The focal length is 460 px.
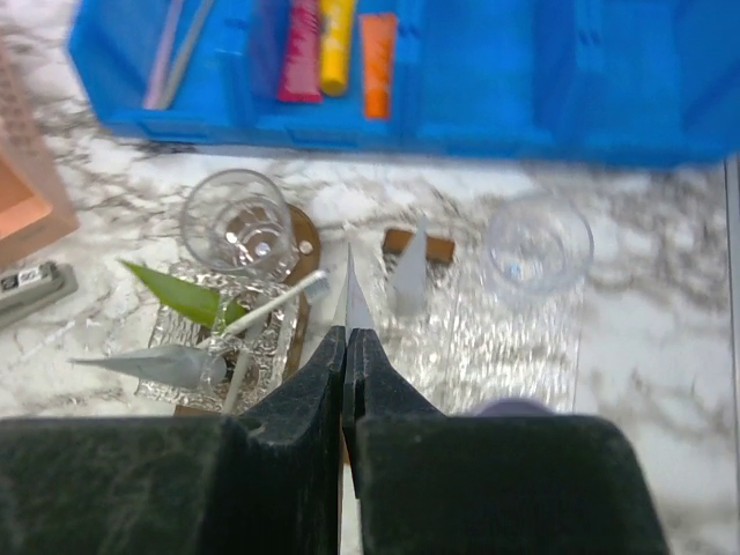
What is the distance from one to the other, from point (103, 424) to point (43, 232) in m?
0.528

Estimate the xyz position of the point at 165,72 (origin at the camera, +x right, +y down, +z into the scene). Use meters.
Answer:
(-0.234, -0.236, 0.512)

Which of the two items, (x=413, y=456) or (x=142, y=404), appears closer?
(x=413, y=456)

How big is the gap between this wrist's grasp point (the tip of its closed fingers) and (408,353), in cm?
28.7

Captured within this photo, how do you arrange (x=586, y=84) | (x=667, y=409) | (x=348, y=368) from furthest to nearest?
(x=667, y=409) > (x=586, y=84) > (x=348, y=368)

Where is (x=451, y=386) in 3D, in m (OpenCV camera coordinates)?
(0.073, 0.099, 0.419)

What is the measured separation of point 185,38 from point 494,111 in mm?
365

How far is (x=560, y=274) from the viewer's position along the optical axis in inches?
17.26

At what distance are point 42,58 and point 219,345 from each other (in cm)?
46.8

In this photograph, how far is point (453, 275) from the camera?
0.445 metres

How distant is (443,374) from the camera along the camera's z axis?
422mm

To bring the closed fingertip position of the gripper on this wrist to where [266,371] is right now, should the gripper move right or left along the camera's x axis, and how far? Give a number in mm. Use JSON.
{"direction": "left", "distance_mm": 71}

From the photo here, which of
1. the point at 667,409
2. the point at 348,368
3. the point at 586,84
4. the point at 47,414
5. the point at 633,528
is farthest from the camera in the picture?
the point at 47,414

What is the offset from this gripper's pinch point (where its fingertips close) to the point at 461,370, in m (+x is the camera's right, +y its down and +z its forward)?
(0.090, 0.066, 0.273)

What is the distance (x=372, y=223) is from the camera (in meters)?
0.463

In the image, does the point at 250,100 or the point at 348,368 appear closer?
the point at 348,368

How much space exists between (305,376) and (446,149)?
38.5 cm

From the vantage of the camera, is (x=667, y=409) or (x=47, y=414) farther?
(x=47, y=414)

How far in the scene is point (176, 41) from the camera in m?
0.525

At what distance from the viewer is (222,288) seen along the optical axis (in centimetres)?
34.2

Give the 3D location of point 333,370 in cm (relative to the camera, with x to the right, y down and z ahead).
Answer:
(-0.9, 2.1, 10.3)

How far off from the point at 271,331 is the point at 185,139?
0.253 m

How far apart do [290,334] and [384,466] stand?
12.75 inches

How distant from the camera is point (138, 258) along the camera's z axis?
0.466 m

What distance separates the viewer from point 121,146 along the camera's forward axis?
1.643 ft

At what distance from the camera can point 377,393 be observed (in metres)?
0.089

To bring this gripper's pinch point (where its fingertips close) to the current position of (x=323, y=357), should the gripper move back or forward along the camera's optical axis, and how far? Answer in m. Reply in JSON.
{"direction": "back", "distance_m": 0.038}
